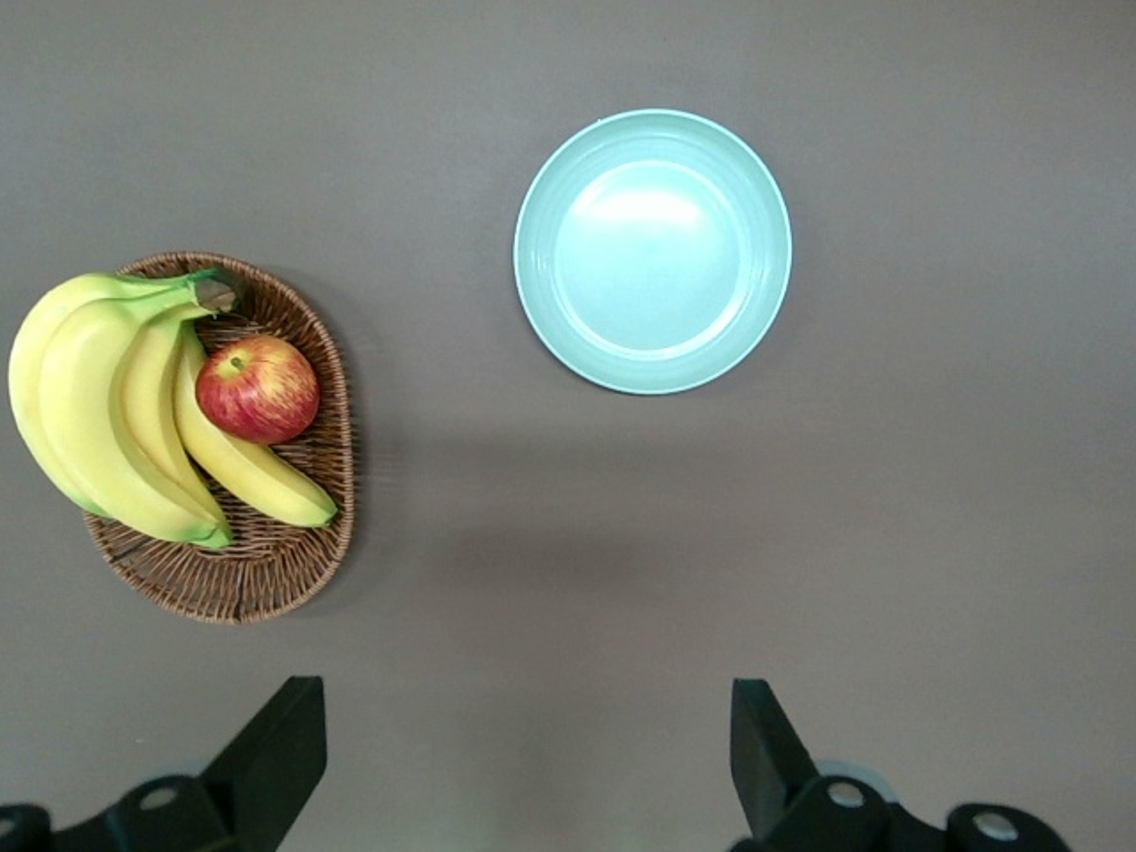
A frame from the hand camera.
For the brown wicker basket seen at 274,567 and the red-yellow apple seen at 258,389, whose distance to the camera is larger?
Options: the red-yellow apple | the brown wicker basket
the brown wicker basket
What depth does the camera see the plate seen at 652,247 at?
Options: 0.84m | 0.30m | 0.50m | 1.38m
0.50m
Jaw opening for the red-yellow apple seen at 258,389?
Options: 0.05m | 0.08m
0.08m
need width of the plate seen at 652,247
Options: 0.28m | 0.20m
0.20m
